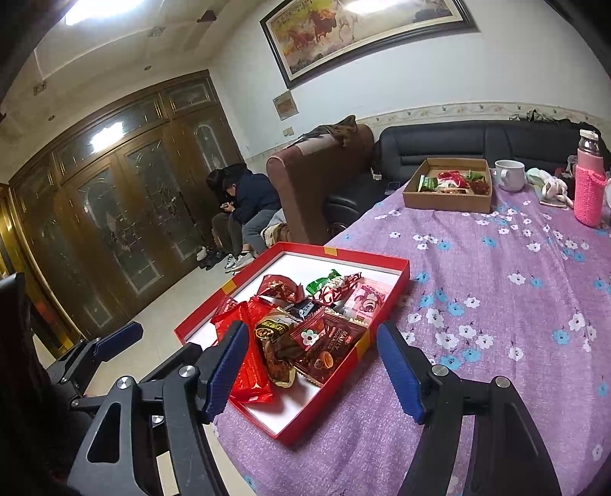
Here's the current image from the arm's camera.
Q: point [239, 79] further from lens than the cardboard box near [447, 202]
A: yes
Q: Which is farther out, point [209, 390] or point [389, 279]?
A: point [389, 279]
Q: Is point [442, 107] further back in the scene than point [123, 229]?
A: no
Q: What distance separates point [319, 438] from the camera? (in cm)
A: 16.2 cm
